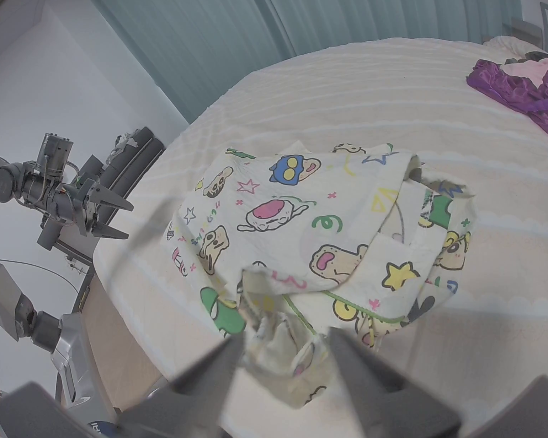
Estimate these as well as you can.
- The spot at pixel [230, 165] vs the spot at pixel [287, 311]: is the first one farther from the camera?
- yes
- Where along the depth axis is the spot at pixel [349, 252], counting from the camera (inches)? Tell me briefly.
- Maybe 4.4 in.
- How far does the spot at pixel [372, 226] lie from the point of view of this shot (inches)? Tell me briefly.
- About 4.4 in.
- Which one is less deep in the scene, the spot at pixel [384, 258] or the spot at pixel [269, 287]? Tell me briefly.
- Looks like the spot at pixel [384, 258].
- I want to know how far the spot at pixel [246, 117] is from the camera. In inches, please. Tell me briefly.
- Looks like 18.5 in.
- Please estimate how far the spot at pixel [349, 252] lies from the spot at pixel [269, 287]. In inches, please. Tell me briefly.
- It comes to 2.4 in.
